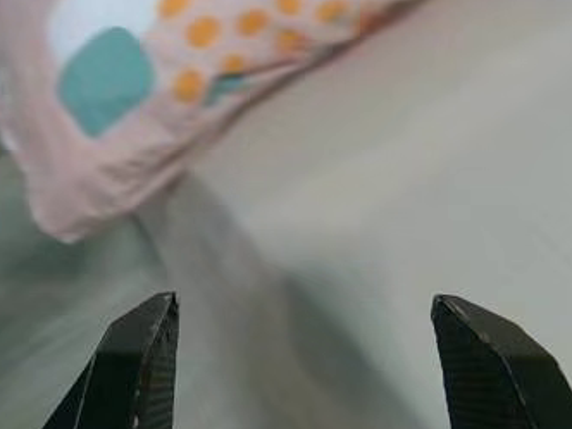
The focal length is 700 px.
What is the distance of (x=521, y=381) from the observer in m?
0.084

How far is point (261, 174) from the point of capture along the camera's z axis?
36.3 centimetres

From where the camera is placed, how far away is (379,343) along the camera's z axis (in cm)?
29.0

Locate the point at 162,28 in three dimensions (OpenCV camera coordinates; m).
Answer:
(-0.059, -0.089, 0.337)

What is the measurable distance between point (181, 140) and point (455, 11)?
16.8cm

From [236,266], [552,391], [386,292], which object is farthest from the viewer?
[236,266]

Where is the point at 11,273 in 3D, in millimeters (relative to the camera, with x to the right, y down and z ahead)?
(-347, 75, 872)

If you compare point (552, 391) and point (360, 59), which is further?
point (360, 59)

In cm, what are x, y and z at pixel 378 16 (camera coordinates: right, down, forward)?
(5.1, -10.9, 39.4)

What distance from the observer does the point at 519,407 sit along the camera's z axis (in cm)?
8.2

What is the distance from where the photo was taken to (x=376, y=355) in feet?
0.953

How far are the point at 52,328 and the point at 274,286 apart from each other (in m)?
0.571

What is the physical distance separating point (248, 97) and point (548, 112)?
0.490ft

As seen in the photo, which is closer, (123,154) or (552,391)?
(552,391)

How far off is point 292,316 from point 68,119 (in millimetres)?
147

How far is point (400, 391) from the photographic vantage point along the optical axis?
279 millimetres

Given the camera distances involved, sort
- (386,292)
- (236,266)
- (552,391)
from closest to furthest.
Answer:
(552,391) → (386,292) → (236,266)

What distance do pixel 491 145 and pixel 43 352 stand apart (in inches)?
25.63

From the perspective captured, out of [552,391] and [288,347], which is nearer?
[552,391]

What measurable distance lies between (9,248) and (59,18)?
0.612m

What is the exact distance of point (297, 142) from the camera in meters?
0.365

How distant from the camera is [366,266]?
31.1 centimetres

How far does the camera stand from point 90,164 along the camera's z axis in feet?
1.134
